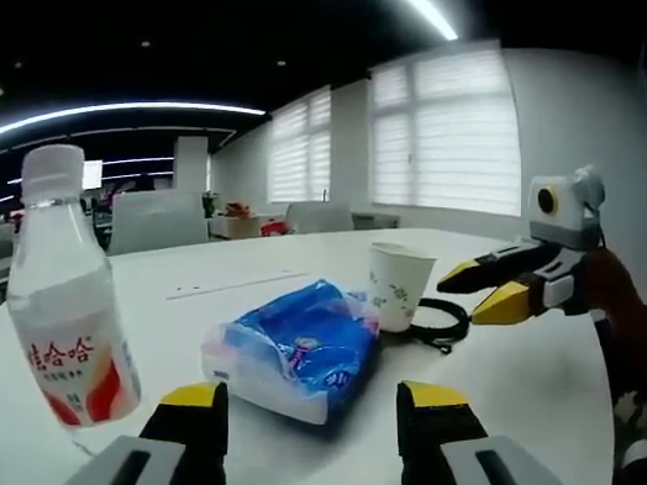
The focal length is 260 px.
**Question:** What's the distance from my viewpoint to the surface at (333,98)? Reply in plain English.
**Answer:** The distance from the camera to the surface at (333,98) is 3231 mm.

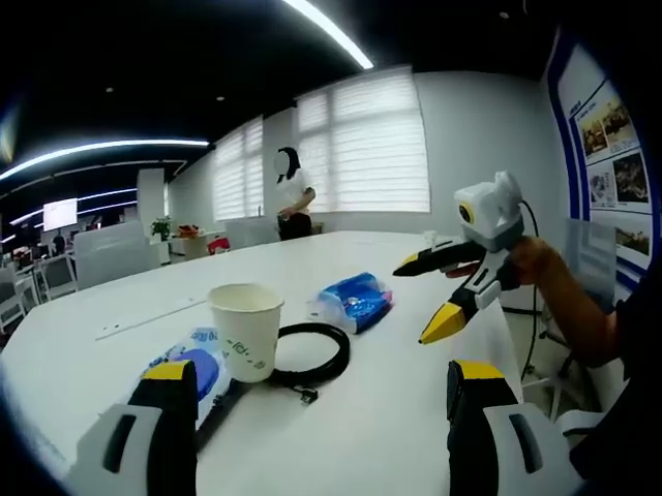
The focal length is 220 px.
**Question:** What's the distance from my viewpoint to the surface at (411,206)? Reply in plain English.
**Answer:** The distance from the camera to the surface at (411,206) is 2122 mm.

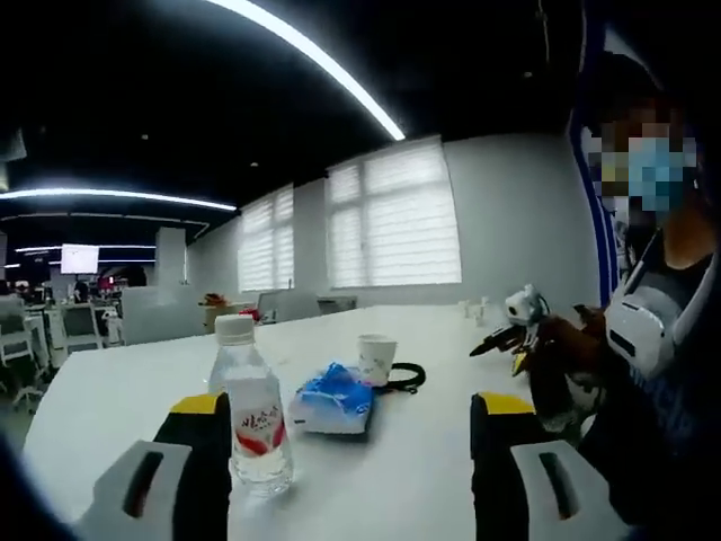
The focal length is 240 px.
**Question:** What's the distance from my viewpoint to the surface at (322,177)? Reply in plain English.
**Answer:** The distance from the camera to the surface at (322,177) is 3225 mm.

